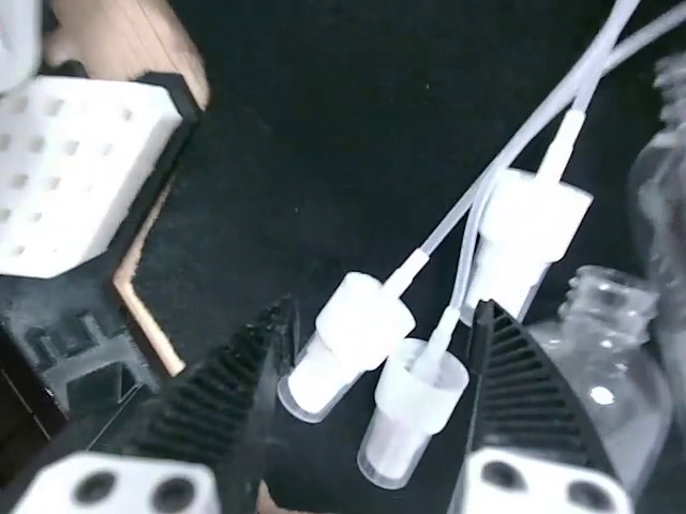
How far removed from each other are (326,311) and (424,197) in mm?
41

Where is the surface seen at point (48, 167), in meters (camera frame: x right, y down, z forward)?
(-0.076, -0.022, 0.129)

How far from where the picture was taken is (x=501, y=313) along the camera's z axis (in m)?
0.118

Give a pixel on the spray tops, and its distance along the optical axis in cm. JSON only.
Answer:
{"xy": [354, 343], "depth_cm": 12.9}

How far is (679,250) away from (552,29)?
0.198 ft

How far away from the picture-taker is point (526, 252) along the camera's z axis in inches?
4.80

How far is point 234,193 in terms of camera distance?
0.136m

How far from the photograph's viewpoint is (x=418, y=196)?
132 mm

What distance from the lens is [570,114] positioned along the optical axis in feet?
0.399

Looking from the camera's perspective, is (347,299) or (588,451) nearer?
(588,451)

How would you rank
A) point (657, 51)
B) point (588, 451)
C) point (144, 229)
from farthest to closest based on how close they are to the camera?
point (144, 229) → point (657, 51) → point (588, 451)

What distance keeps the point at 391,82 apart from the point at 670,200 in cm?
7.2

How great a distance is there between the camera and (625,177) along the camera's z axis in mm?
127

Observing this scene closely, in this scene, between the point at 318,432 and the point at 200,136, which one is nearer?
the point at 200,136

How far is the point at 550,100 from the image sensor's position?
0.399 feet

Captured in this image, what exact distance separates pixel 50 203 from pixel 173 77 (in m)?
0.047

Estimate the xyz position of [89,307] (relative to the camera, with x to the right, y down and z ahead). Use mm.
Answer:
(-76, 17, 150)

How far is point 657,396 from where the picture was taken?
116 millimetres
